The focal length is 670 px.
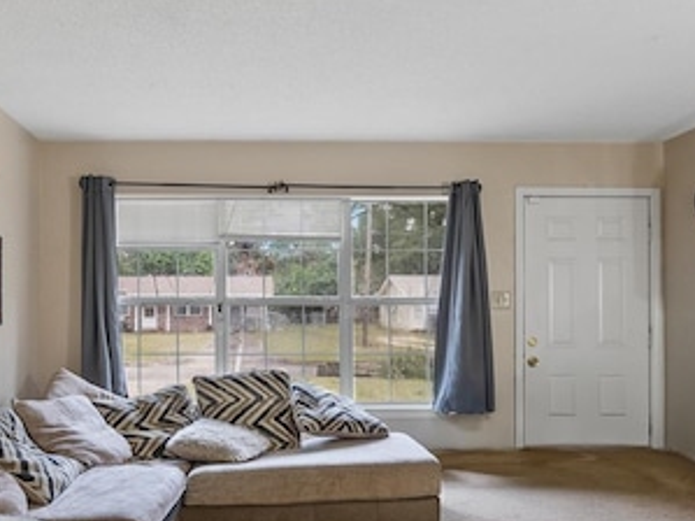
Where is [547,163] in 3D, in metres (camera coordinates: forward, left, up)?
(5.09, -1.41, 0.67)

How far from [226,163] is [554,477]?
3043 millimetres

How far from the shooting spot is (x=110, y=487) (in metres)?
2.65

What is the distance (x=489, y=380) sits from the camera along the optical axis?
15.7ft

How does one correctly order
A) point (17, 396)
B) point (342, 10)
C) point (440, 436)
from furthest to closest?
point (440, 436)
point (17, 396)
point (342, 10)

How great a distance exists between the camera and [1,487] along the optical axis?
227cm

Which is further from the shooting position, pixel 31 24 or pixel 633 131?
pixel 633 131

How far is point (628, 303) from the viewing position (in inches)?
201

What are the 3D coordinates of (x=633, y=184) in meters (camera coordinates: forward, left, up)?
(5.16, -2.04, 0.51)

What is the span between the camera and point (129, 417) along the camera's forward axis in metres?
3.61

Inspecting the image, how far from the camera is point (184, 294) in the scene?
4.76m

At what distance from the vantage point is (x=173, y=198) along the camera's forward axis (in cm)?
475

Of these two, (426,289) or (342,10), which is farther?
(426,289)

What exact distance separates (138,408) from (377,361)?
1907 millimetres

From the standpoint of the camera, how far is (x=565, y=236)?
16.7 ft

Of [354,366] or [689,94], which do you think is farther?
[354,366]

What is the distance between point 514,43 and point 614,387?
115 inches

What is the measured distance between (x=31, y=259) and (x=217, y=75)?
1.95 m

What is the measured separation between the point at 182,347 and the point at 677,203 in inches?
144

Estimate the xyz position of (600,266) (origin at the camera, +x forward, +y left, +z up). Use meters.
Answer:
(5.09, -1.81, -0.07)

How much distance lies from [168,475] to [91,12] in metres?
1.99

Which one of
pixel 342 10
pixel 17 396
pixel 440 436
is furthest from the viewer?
pixel 440 436

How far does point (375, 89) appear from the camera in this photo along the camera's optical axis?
12.2 ft
